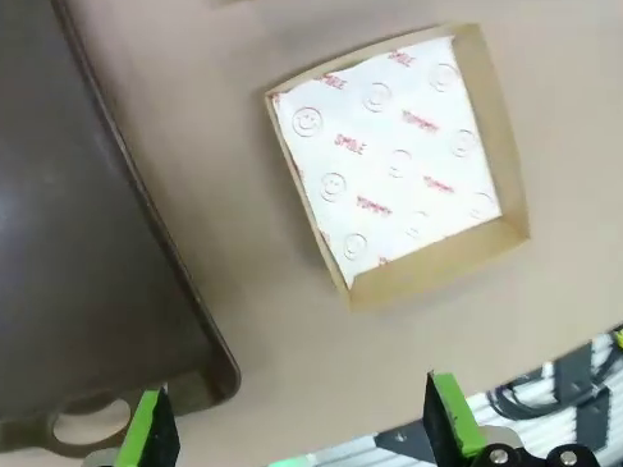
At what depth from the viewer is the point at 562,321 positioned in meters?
0.344

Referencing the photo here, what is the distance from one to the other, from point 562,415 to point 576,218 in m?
0.445

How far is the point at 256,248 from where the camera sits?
0.295 metres

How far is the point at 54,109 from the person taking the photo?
246 mm

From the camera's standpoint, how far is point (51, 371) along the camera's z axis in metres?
0.312

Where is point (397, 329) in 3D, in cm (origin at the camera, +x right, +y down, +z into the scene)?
(6.3, 6.9, 32.7)

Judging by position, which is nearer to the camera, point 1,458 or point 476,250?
point 476,250

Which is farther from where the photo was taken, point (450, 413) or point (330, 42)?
point (330, 42)

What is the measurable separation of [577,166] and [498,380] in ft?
0.612

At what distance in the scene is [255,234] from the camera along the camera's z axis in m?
0.292

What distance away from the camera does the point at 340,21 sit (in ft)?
0.824

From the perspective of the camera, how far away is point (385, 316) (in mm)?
322

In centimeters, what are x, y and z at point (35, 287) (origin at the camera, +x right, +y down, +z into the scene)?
(-19.5, 3.7, 28.6)

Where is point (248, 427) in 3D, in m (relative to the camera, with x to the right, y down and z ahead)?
(-0.050, 0.157, 0.349)

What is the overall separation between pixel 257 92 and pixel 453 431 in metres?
0.215

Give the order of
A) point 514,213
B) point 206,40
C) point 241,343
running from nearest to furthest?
point 206,40 < point 514,213 < point 241,343

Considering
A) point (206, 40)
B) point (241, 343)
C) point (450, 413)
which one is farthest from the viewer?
point (241, 343)

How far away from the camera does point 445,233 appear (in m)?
0.306

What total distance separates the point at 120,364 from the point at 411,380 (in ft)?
0.732

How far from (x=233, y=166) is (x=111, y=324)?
0.142 meters

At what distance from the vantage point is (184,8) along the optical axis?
0.784ft

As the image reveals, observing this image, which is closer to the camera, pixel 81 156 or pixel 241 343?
pixel 81 156

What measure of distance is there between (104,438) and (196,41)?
301 millimetres
